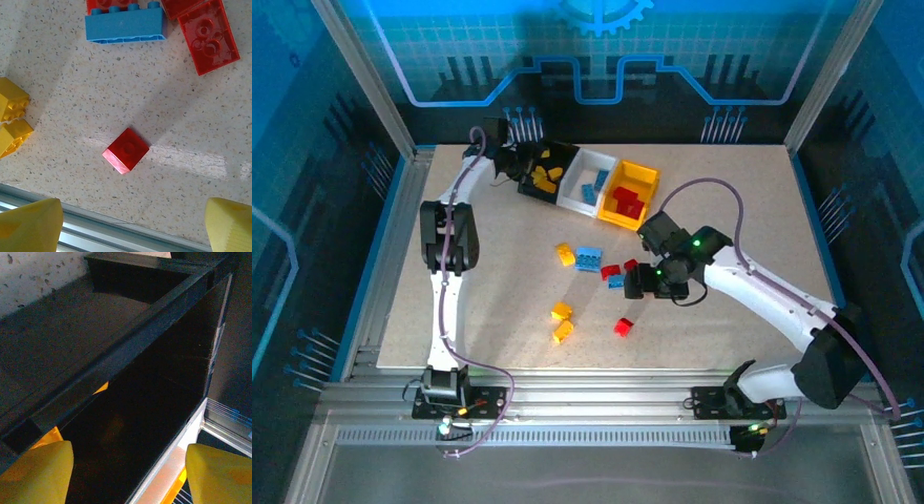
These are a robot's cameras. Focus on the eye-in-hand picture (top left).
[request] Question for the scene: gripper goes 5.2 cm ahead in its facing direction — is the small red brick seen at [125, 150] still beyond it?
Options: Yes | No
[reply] Yes
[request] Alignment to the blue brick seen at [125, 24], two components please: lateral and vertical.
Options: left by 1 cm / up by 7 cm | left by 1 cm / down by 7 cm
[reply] left by 1 cm / up by 7 cm
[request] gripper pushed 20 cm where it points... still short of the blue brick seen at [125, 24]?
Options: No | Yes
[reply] No
